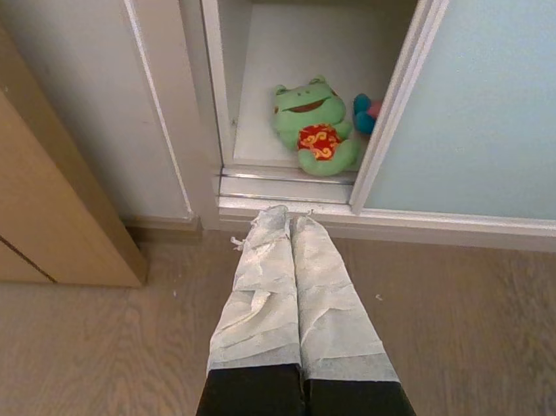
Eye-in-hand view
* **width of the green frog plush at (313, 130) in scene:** 12 centimeters.
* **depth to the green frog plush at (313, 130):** 72 centimeters.
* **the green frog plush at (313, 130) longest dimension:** 17 centimeters.
